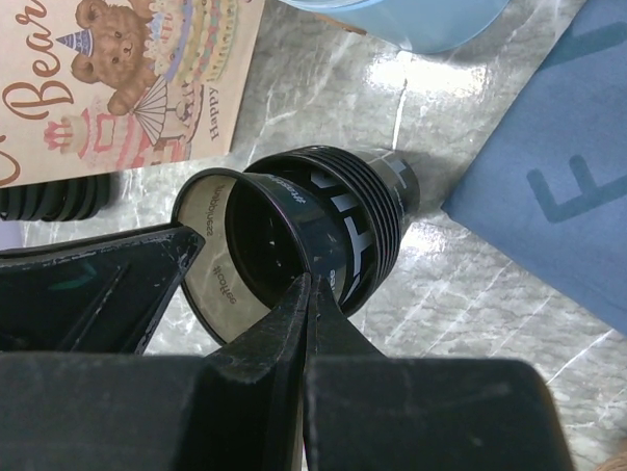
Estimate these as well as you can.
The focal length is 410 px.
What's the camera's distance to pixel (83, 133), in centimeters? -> Around 23.7 cm.
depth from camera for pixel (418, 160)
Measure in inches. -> Looks like 11.3 in.
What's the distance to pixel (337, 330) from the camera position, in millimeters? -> I'd say 94 mm.
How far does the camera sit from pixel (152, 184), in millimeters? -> I'd estimate 422 mm.
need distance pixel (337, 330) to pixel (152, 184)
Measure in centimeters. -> Roughly 37.7 cm in a straight line.
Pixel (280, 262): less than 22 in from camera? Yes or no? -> yes
